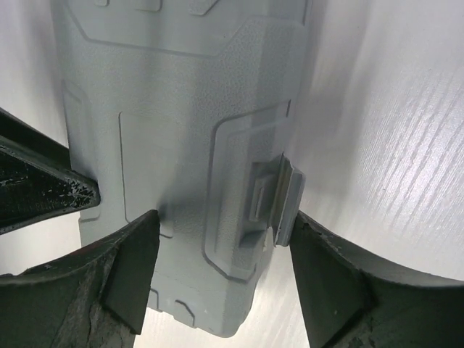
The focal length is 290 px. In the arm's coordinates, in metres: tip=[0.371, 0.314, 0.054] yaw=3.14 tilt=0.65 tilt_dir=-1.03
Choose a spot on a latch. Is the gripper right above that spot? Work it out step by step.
Latch: at (291, 204)
Where the gripper would land: (224, 215)
Offset right in the image: about 0.035 m
Offset up in the image: about 0.015 m
Image right, in the arm's axes = (cos(yaw), sin(yaw)) = (cos(3.14), sin(3.14)) = (-1.000, 0.002)
Image up, in the arm's axes = (-sin(yaw), cos(yaw)) = (-0.002, -1.000)
Move = offset right * image right + offset up * image up = 0.035 * (-1.000, 0.002) + 0.015 * (-0.002, -1.000) = (-0.035, -0.015) m
New position = tip + move = (0.371, 0.314) + (-0.035, -0.015) = (0.336, 0.299) m
Distance to move = sqrt((-0.035)^2 + (-0.015)^2) = 0.038 m
Lined up (within 0.02 m)? 0.038 >= 0.02, so no
